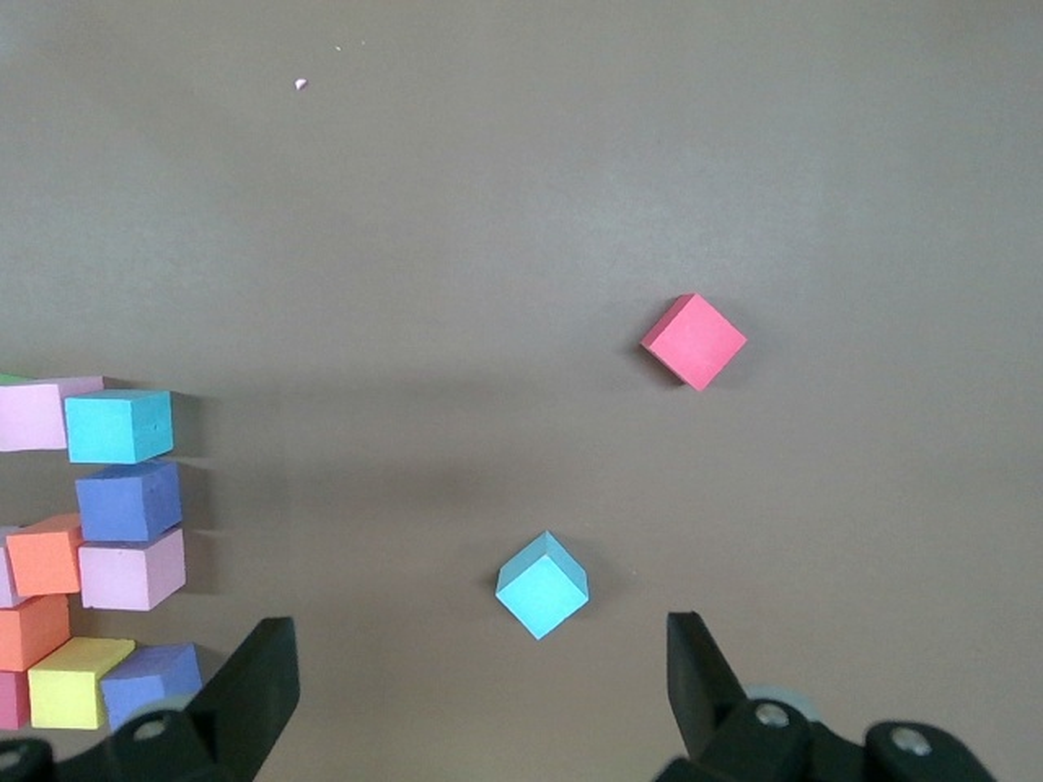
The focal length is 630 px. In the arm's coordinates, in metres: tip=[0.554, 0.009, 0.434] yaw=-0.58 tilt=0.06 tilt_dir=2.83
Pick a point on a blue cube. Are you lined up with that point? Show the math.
Blue cube: at (541, 587)
Where the gripper would land: (537, 395)
Offset right in the picture ~ 0.005 m
Offset up in the picture ~ -0.165 m
Picture right, in the arm's axes = (cos(yaw), sin(yaw)) = (cos(-0.58), sin(-0.58)) = (0.836, -0.548)
Picture up, in the arm's axes = (-sin(yaw), cos(yaw)) = (0.548, 0.836)
Move = offset right * picture right + offset up * picture up = 0.005 * (0.836, -0.548) + (-0.165) * (0.548, 0.836) = (-0.086, -0.141) m
New position = tip + move = (0.554, 0.009) + (-0.086, -0.141) = (0.468, -0.132) m
Length of the move = sqrt((-0.086)**2 + (-0.141)**2) = 0.165 m
Lined up (within 0.02 m)? 0.165 >= 0.02, so no
